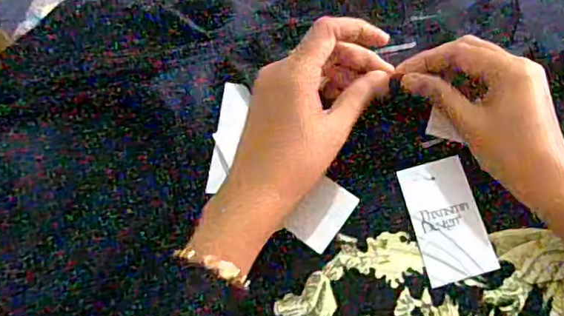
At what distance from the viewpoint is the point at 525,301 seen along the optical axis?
345 mm

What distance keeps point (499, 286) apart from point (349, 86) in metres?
0.16

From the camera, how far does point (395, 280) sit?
364 mm

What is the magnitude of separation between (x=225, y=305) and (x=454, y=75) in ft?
0.66

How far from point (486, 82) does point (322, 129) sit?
4.28 inches

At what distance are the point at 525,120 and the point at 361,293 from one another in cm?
14.9

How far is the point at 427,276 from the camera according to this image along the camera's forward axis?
363 mm

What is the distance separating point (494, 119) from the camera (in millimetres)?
345

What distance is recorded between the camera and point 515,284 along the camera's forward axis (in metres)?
0.35

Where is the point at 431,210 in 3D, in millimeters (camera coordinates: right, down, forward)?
(101, 35, 376)

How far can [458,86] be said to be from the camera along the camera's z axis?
0.36 metres

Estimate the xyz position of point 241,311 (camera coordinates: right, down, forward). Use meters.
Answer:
(-0.022, 0.092, 0.363)

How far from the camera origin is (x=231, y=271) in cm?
32.7

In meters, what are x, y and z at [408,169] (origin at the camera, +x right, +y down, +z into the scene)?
(0.088, 0.008, 0.388)

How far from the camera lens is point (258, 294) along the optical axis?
36.9cm

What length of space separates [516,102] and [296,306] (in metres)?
0.19

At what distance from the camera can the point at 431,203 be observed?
1.239ft

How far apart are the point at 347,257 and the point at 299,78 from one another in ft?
0.40
